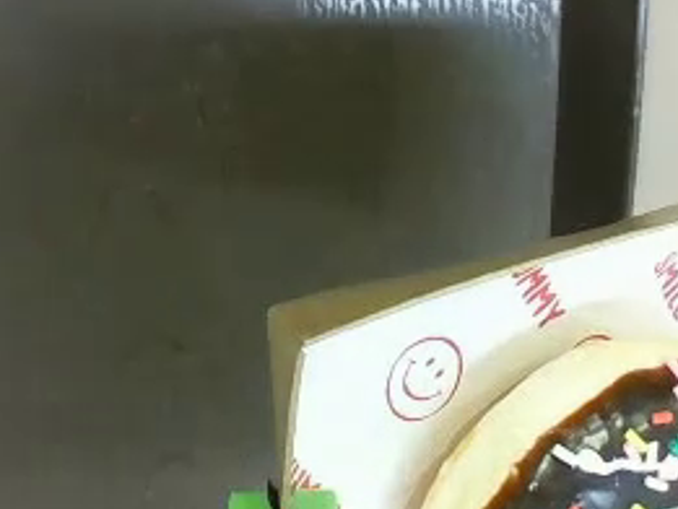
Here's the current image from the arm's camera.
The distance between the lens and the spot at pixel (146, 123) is 295 millimeters.
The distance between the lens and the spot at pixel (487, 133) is 308 millimeters.
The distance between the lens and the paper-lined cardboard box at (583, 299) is 168 millimeters.
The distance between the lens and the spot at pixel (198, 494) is 352 millimeters.
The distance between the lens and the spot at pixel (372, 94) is 300 millimeters.
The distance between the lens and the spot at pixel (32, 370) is 324 millimeters.
